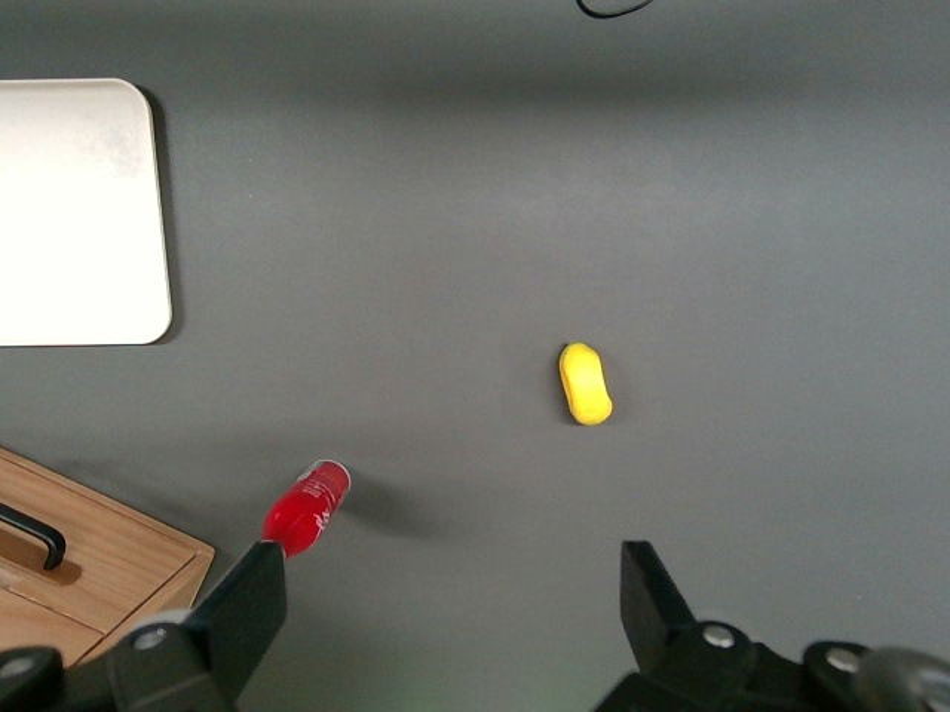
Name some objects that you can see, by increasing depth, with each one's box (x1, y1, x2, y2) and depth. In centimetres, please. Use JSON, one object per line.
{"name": "red bottle", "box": [261, 460, 350, 558], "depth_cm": 50.3}
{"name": "wooden drawer box", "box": [0, 449, 214, 665], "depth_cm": 55.9}
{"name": "yellow toy", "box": [560, 343, 613, 426], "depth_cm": 57.0}
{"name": "white tray", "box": [0, 79, 171, 346], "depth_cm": 60.1}

